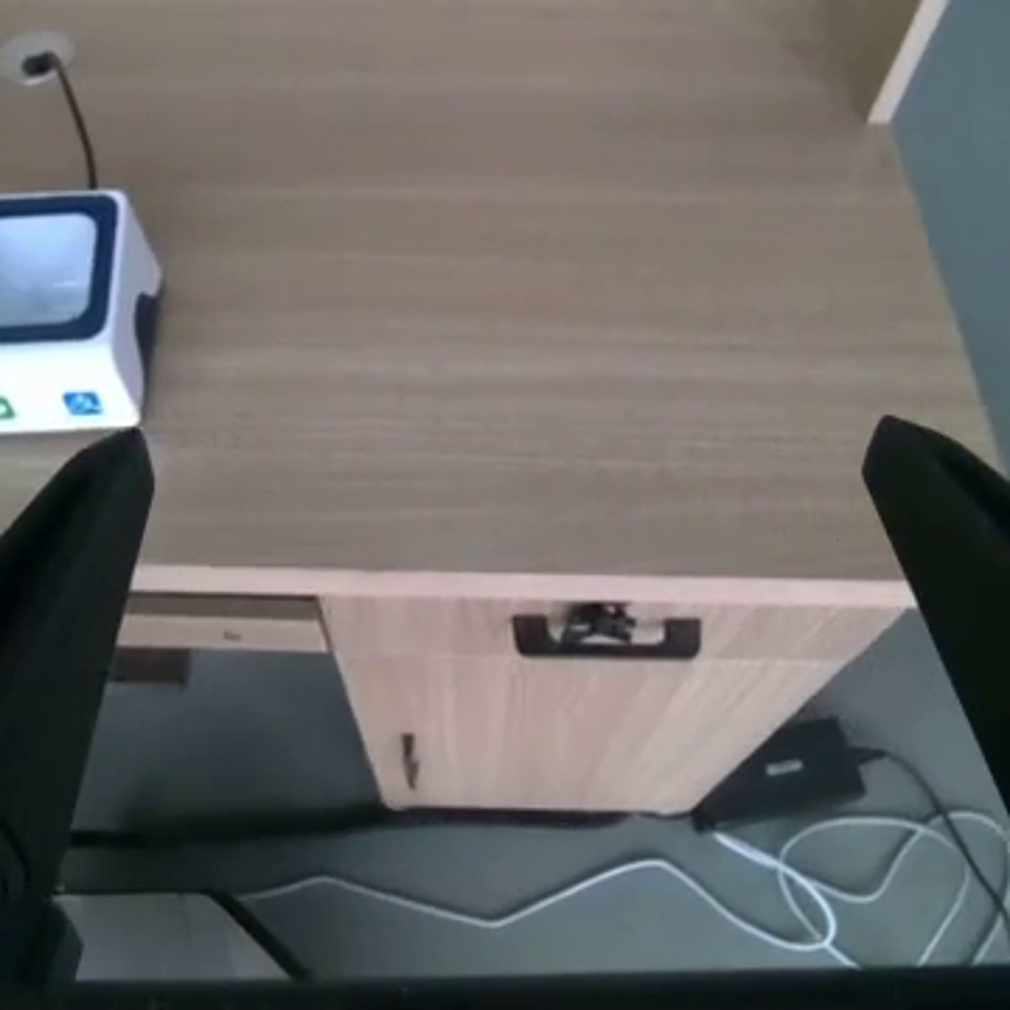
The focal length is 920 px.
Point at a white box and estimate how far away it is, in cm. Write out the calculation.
Location: (46, 318)
Opposite edges: (43, 194), (43, 430)
Size in pixels = 430 - 194 = 236 px
True size ~ 12.3 cm
Depth = focal length * true size / size in pixels = 920 * 12.3 / 236 = 47.9 cm
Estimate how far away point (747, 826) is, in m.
1.093
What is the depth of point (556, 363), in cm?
50.5
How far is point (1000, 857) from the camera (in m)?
1.073
